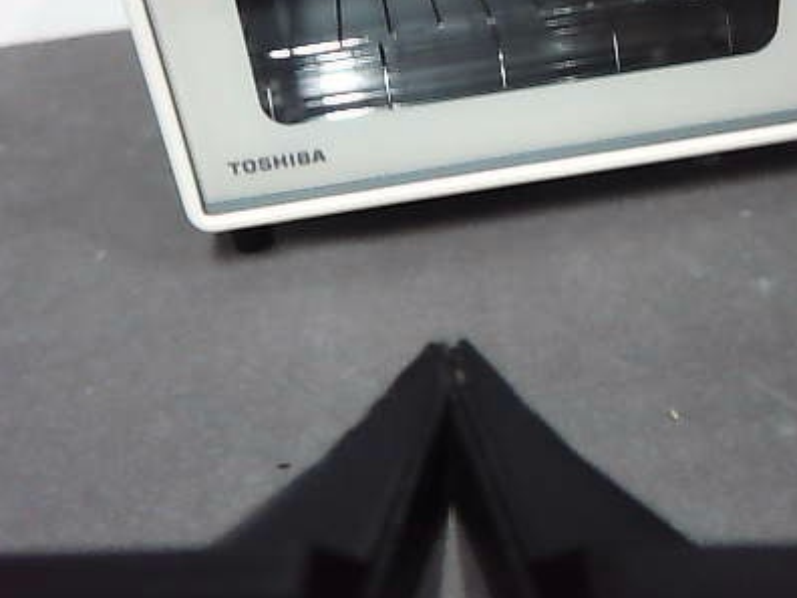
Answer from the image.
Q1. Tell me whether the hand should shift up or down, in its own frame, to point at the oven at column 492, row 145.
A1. down

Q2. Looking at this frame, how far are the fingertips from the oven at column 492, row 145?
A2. 11 in

